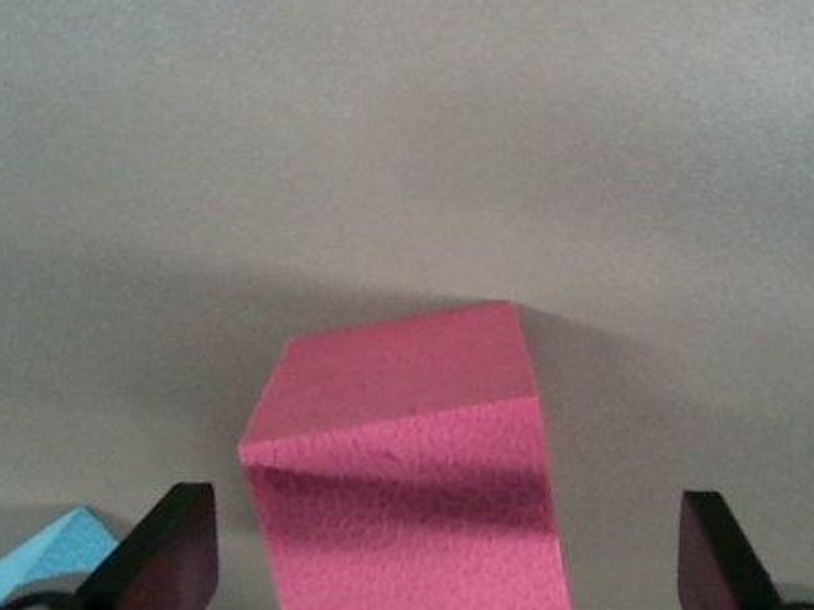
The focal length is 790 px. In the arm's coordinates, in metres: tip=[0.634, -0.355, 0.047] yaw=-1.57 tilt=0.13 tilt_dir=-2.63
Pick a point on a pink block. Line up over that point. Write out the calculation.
Pink block: pixel (412, 529)
Where the gripper would land: (449, 530)
Error right in the image ≈ -0.007 m
Error up in the image ≈ 0.004 m
Image right, in the arm's axes = (cos(yaw), sin(yaw)) = (cos(-1.57), sin(-1.57)) = (0.001, -1.000)
Image up, in the arm's axes = (-sin(yaw), cos(yaw)) = (1.000, 0.001)
Move = error right × image right + error up × image up = -0.007 × (0.001, -1.000) + 0.004 × (1.000, 0.001) = (0.004, 0.007) m
Goal = tip + move = (0.634, -0.355) + (0.004, 0.007) = (0.638, -0.348) m
Distance to move = √(0.004² + 0.007²) = 0.008 m
Lined up to begin with (within 0.02 m)? 0.008 < 0.02, so yes
